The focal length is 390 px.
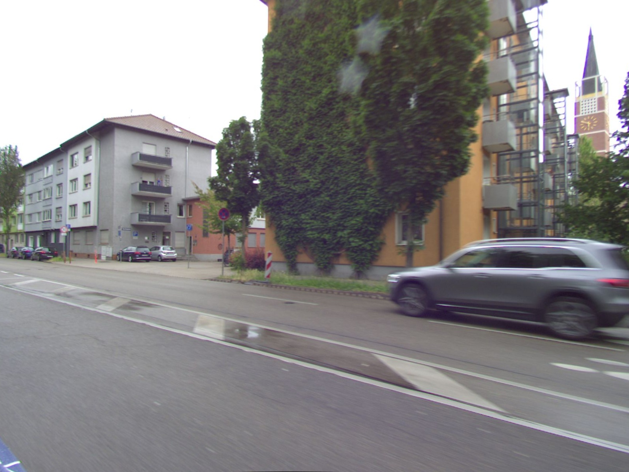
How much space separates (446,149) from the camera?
1144 centimetres

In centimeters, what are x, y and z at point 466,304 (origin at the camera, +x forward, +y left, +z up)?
(778, -294, -128)

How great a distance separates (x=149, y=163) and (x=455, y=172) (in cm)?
3373

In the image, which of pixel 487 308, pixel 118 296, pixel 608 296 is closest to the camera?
pixel 608 296

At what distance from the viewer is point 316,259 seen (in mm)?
19218

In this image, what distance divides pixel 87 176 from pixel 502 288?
44.1 meters

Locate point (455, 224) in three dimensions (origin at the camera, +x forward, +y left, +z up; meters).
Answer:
(15.71, -5.49, 0.46)

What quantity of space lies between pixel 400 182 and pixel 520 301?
625cm

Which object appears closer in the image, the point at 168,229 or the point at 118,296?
the point at 118,296

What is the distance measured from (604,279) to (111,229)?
129 ft

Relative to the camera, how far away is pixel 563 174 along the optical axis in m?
32.9

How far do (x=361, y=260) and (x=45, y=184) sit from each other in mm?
51965

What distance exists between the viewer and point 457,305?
797cm

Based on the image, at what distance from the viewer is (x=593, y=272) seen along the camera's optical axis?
258 inches

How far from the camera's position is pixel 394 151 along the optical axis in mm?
11625

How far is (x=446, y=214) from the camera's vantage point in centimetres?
1588

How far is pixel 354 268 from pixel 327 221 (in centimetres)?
258

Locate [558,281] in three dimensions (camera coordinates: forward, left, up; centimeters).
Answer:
(685, -408, -74)

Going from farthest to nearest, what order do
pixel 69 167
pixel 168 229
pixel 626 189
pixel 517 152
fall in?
pixel 69 167 → pixel 168 229 → pixel 626 189 → pixel 517 152

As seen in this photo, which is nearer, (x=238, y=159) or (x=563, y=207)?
(x=238, y=159)

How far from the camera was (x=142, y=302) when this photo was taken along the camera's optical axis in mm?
10189

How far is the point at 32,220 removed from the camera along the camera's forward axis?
2197 inches
